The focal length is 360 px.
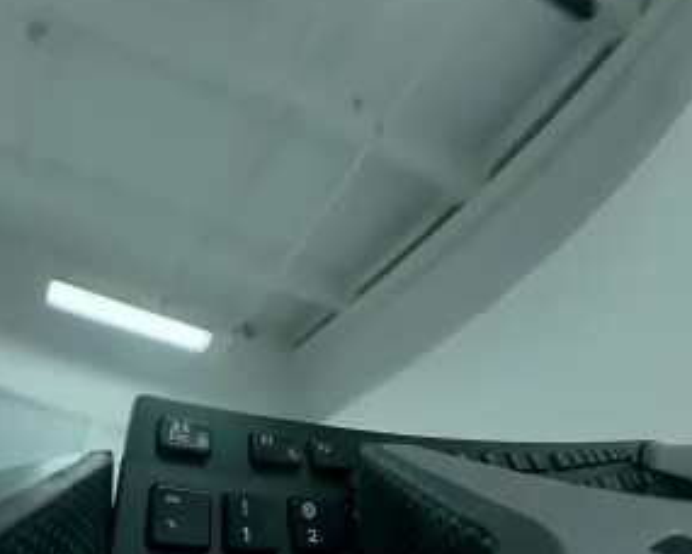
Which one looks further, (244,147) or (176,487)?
(244,147)

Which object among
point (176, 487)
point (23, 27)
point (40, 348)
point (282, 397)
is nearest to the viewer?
point (176, 487)

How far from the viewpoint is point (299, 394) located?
3398 mm

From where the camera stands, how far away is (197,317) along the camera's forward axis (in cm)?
310.0

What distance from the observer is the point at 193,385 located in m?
2.856

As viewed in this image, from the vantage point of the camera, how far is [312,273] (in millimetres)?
3075

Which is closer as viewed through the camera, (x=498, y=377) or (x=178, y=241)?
(x=498, y=377)

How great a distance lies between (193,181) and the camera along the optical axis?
227.8 centimetres

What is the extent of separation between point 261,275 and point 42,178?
179.0 cm

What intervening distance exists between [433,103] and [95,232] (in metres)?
2.558

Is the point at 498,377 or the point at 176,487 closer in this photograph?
the point at 176,487

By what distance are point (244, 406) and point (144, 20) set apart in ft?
9.793

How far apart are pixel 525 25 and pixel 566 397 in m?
1.952

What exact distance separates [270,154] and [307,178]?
303 millimetres

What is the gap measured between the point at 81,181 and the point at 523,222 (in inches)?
115.33

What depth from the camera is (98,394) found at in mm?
2247

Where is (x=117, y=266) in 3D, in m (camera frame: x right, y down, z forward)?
(-1.854, -0.089, 2.615)

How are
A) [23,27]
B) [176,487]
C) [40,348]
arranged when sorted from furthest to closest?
[40,348] → [23,27] → [176,487]

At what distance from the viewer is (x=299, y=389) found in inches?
134.78

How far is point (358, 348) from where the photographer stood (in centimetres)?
302.8

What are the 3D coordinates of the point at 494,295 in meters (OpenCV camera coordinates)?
(0.871, 0.106, 2.205)

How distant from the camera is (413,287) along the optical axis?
2.806m

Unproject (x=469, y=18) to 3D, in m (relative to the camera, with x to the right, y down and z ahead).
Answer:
(0.761, -1.401, 1.844)
